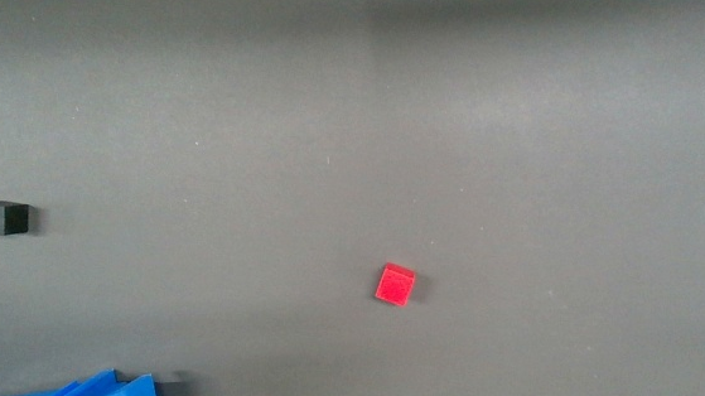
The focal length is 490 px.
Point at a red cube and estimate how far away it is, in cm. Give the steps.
Location: (396, 281)
Edge pixels: (390, 301), (402, 266)
Span in pixels = sqrt((402 - 390)^2 + (301 - 266)^2) = 37 px
Physical span ≈ 4.2 cm
Depth = focal length * physical span / span in pixels = 490 * 4.2 / 37 = 55.6 cm
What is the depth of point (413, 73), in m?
0.556
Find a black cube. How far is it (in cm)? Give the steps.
Location: (4, 218)
Edge pixels: (6, 202), (6, 233)
Span in pixels = 233 - 202 = 31 px
Physical span ≈ 3.8 cm
Depth = focal length * physical span / span in pixels = 490 * 3.8 / 31 = 60.1 cm
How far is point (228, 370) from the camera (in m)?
0.625
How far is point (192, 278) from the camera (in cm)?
60.7
